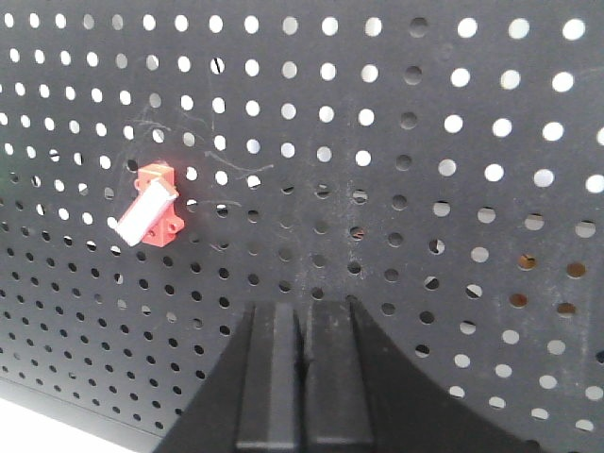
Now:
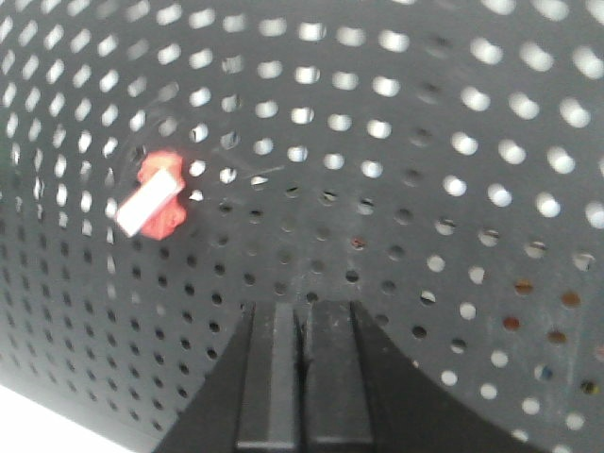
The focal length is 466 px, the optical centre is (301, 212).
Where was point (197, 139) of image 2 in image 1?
[190, 143]
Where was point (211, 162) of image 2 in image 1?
[205, 165]
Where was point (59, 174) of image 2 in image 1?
[60, 191]
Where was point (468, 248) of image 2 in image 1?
[467, 228]
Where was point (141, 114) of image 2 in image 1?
[132, 125]
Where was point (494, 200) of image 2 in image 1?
[487, 176]
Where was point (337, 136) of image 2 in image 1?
[325, 128]
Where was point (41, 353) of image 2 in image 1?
[59, 370]
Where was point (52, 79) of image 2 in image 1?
[43, 99]
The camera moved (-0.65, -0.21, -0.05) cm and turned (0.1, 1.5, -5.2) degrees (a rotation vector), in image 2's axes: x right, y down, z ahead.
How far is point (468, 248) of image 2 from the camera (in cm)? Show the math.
Match in image 1: (467, 228)
Lens distortion: small
Corrected for the turn = (467, 228) rotated by (-0.1, -1.5, 5.2) degrees = (451, 243)
Parallax in x = 451 - 468 = -17 px
Pixels from centre = 451 - 301 = 150 px
Depth = (focal length * move right - pixels from centre * move ahead) / parallax = (466 * (-0.65) - 150 * (-0.05)) / (-17) = (-302.9 - (-7.5)) / (-17) = -295.4 / (-17) = 17.4 cm
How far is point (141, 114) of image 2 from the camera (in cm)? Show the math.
Match in image 1: (132, 125)
Lens distortion: small
Corrected for the turn = (132, 125) rotated by (-0.1, -1.5, 5.2) degrees = (127, 109)
Parallax in x = 127 - 141 = -14 px
Pixels from centre = 127 - 301 = -174 px
Depth = (focal length * move right - pixels from centre * move ahead) / parallax = (466 * (-0.65) - (-174) * (-0.05)) / (-14) = (-302.9 - 8.7) / (-14) = -311.6 / (-14) = 22.3 cm
